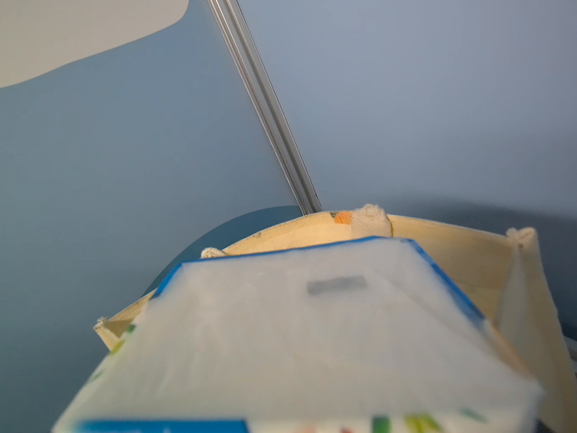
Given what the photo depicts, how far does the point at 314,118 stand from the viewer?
0.439 metres

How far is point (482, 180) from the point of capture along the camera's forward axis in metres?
0.289

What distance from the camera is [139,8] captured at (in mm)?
378

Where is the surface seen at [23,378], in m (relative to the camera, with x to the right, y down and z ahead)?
(-0.383, 0.217, 0.415)

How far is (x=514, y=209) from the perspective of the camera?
0.279m

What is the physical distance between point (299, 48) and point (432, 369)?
1.319 feet

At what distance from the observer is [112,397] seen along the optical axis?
6.8 cm

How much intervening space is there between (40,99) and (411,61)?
447mm

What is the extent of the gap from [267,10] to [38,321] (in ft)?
1.741

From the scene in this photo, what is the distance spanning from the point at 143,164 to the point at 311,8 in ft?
1.040

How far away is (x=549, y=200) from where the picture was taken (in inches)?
9.84

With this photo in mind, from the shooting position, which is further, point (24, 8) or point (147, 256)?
point (147, 256)

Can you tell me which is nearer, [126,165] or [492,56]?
[492,56]

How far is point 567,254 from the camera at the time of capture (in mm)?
263

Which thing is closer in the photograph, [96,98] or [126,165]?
[96,98]

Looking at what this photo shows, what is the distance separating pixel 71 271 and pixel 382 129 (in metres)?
0.482

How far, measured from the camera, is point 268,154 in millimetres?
536

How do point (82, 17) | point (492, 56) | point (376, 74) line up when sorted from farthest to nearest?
point (82, 17)
point (376, 74)
point (492, 56)

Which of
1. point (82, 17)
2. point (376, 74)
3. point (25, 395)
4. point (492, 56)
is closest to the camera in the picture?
point (492, 56)

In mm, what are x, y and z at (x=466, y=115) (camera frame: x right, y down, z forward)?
(173, -91, 264)

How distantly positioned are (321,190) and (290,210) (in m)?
0.086

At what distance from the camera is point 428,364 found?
0.067 metres

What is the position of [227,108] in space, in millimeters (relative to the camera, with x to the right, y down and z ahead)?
(-105, -174, 477)
